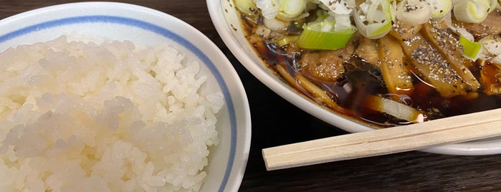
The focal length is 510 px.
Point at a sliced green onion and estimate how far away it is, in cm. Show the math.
Location: (324, 36)
Edges: (297, 39), (354, 33)
Size in pixels = sqrt((354 - 297)**2 + (39 - 33)**2) = 57 px
Real size ~ 2.4 cm
Distance from the camera = focal length * real size / size in pixels = 510 * 2.4 / 57 = 21.5 cm
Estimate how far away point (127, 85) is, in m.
0.20
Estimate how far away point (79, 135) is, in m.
0.17
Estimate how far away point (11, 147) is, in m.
0.17
